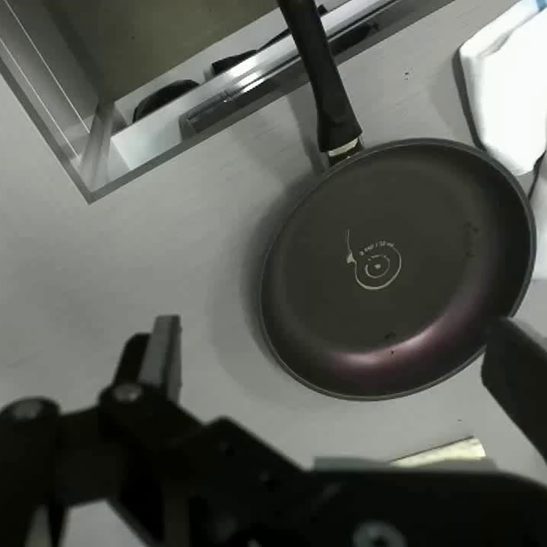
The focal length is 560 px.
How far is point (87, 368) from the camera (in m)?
0.676
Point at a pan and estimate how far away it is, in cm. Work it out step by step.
Pixel: (399, 264)
Edges: (304, 197), (531, 212)
Size in the image = √((531 - 304)² + (212 - 197)²) = 227 px
True size ≈ 24.3 cm
Distance = focal length · true size / size in the image = 560 · 24.3 / 227 = 59.9 cm
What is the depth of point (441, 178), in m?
0.611
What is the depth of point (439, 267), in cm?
66.3
